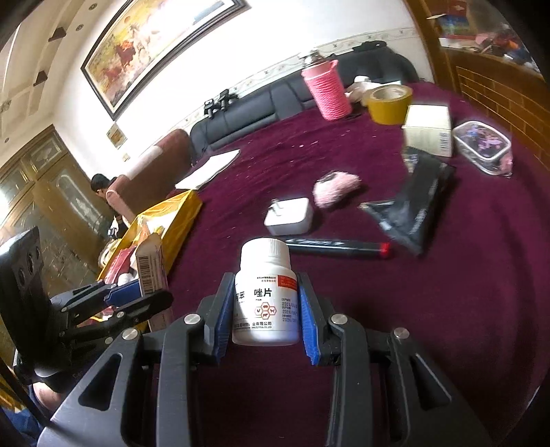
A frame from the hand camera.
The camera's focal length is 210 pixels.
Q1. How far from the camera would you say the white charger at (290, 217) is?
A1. 23.5cm

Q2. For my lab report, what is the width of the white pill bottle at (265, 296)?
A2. 3.1cm

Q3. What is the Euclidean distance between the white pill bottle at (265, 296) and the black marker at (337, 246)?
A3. 11.5cm

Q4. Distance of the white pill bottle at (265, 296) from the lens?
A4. 9.5cm

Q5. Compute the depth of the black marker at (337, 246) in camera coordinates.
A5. 18.8cm

